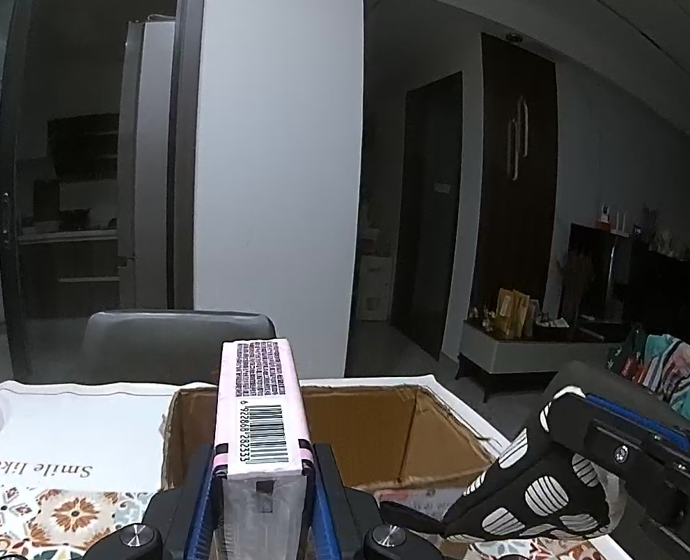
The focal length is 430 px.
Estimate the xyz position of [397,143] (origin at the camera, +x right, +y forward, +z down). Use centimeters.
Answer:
(51.5, 378.3, -125.0)

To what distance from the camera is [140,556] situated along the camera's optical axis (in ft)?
0.194

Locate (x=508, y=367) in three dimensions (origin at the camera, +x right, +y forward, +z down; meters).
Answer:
(0.990, 2.389, 0.481)

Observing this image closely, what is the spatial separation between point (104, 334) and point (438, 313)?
270.0 cm

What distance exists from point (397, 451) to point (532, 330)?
2.405 m

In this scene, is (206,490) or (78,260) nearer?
(206,490)

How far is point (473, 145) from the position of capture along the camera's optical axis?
2.658 metres

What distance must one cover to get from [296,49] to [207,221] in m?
0.713

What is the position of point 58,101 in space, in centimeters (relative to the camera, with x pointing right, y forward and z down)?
(-224.9, 277.3, -161.3)

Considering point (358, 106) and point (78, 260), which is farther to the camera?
point (78, 260)

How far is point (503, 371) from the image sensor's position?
2386mm

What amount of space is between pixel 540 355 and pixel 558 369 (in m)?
0.222

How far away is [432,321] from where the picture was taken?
3.229 m

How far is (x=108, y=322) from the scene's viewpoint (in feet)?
2.238

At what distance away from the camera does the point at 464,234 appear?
281.2 cm

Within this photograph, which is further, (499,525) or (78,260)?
(78,260)

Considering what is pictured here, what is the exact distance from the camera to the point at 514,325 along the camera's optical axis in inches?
96.55

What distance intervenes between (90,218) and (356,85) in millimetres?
2682

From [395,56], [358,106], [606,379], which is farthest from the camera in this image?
[395,56]

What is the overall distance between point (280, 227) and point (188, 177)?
36.6 cm

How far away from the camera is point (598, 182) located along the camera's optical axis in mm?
2870

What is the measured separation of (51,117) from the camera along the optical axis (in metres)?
2.789

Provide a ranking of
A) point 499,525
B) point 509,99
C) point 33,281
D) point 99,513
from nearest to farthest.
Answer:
1. point 499,525
2. point 99,513
3. point 509,99
4. point 33,281
